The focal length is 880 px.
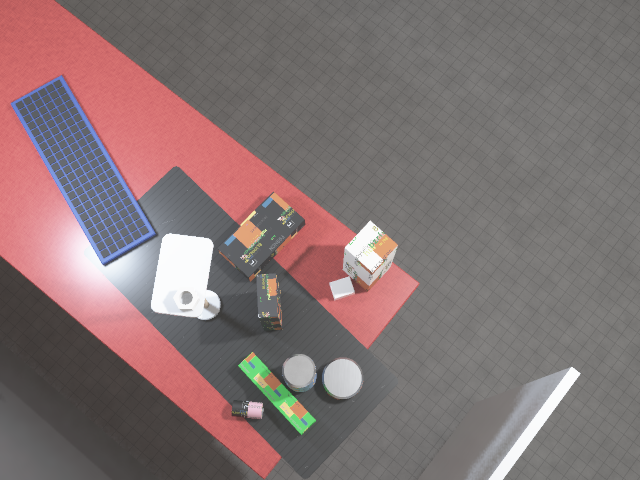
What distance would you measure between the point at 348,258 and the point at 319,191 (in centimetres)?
113.6

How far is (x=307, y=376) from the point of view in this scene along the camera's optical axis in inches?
67.16

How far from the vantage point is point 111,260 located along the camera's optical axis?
74.18 inches

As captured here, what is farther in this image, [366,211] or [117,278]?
[366,211]

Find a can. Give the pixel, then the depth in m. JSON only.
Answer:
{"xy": [342, 378], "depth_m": 1.791}

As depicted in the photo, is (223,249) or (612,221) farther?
(612,221)

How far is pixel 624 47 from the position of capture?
2.972m

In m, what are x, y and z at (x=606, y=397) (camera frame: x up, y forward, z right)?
(-0.482, 2.692, 0.877)

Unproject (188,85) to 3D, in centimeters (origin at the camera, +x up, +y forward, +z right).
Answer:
(51.8, 294.8, -44.1)

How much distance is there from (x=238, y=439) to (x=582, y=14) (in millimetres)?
1992

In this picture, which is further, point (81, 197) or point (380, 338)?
point (380, 338)

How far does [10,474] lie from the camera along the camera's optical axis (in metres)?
1.514

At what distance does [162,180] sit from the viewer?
1.932 metres

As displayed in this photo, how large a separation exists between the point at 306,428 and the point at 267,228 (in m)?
0.421

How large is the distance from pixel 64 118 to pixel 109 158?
140 millimetres

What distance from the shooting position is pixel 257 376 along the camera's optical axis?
178.9 cm

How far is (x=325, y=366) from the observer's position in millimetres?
1801

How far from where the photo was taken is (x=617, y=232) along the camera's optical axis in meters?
2.817
